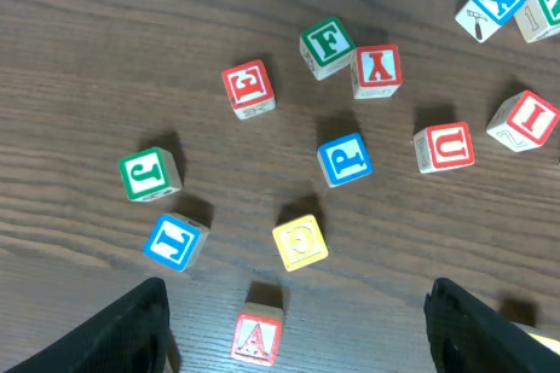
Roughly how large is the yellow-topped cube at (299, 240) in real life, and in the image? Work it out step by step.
Actual span ~ 3.0 cm
Edge pixels: (291, 220), (308, 263)
Span in the image = sqrt((308 - 291)**2 + (263 - 220)**2) = 46 px
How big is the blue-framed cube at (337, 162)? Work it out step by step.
Actual span ~ 3.2 cm
Edge pixels: (322, 168), (366, 151)
Span in the image = sqrt((366 - 322)**2 + (168 - 151)**2) = 47 px
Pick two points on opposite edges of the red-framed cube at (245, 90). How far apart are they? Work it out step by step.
Actual span ~ 3.0 cm
Edge pixels: (229, 96), (270, 82)
Span in the image = sqrt((270 - 229)**2 + (96 - 82)**2) = 43 px
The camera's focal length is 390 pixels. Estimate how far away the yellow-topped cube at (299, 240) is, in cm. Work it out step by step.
Distance = focal length * actual span / span in the image = 390 * 3.0 / 46 = 25.4 cm
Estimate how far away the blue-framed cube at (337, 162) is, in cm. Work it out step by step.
Distance = focal length * actual span / span in the image = 390 * 3.2 / 47 = 26.6 cm
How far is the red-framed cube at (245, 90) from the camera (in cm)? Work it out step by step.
Distance = focal length * actual span / span in the image = 390 * 3.0 / 43 = 27.2 cm
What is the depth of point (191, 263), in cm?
28.8
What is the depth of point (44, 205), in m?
0.295
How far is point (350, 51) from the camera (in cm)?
27.7
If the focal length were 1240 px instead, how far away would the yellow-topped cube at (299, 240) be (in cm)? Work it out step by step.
Distance = focal length * actual span / span in the image = 1240 * 3.0 / 46 = 80.9 cm
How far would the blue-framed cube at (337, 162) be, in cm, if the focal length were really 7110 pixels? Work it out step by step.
Distance = focal length * actual span / span in the image = 7110 * 3.2 / 47 = 484.1 cm
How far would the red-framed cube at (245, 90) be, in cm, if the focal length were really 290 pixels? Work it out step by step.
Distance = focal length * actual span / span in the image = 290 * 3.0 / 43 = 20.2 cm
